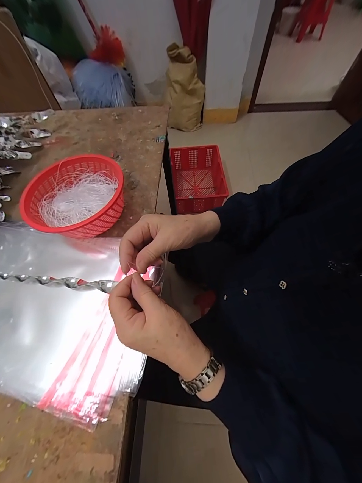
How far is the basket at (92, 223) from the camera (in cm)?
34.6
